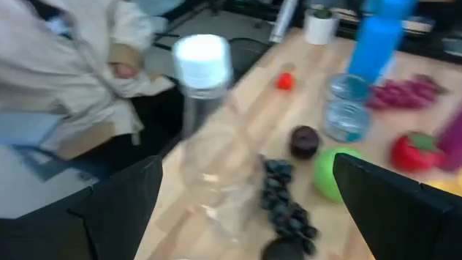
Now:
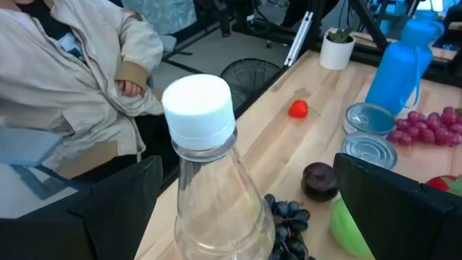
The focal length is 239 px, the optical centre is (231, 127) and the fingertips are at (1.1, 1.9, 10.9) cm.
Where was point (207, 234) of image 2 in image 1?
[209, 165]
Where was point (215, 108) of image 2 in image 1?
[216, 58]
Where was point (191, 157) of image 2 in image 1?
[198, 96]
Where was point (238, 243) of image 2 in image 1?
[233, 175]
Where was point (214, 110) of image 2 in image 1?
[215, 59]
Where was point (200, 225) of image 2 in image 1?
[204, 157]
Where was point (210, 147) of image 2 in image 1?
[212, 86]
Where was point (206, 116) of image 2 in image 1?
[210, 62]
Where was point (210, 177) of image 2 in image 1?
[212, 115]
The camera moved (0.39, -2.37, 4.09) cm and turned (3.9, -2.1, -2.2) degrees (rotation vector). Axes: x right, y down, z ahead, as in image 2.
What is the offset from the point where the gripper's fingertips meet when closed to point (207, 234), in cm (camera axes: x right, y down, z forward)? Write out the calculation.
In image 1: (209, 165)
Lens distortion: small
With the camera's turn undone = (209, 165) rotated by (-3.9, 2.1, 2.2) degrees = (216, 181)
Disparity in y = 181 - 234 = -53 px
Pixels from centre = 181 - 127 = 54 px
Depth = (focal length · move down - pixels from centre · move ahead) / disparity = (239 · (-2.37) - 54 · 4.09) / (-53) = (-566.43 - 220.86) / (-53) = -787.29 / (-53) = 14.9 cm
Right of the camera = (x - centre x) · depth / focal length = (207 - 231) · 14.9 / 239 = -1.5 cm
Down from the camera = (y - centre y) · depth / focal length = (234 - 127) · 14.9 / 239 = 6.7 cm
From the fingertips = (right, down, depth) - fingertips = (-1.5, 6.7, 14.9) - (1.1, 1.9, 10.9) = (-2.6, 4.8, 4.0) cm
Between the fingers? no
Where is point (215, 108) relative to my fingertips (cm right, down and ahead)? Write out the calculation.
In image 1: (216, 58)
Lens distortion: small
With the camera's turn undone = (216, 58) rotated by (-3.9, 2.1, 2.2) degrees = (227, 75)
Disparity in y = 75 - 108 = -33 px
Pixels from centre = 75 - 127 = -52 px
Depth = (focal length · move down - pixels from centre · move ahead) / disparity = (239 · (-2.37) - (-52) · 4.09) / (-33) = (-566.43 - (-212.68)) / (-33) = -353.75 / (-33) = 10.7 cm
Right of the camera = (x - centre x) · depth / focal length = (215 - 231) · 10.7 / 239 = -0.7 cm
Down from the camera = (y - centre y) · depth / focal length = (108 - 127) · 10.7 / 239 = -0.9 cm
From the fingertips = (right, down, depth) - fingertips = (-0.7, -0.9, 10.7) - (1.1, 1.9, 10.9) = (-1.8, -2.8, -0.2) cm
Between the fingers? no
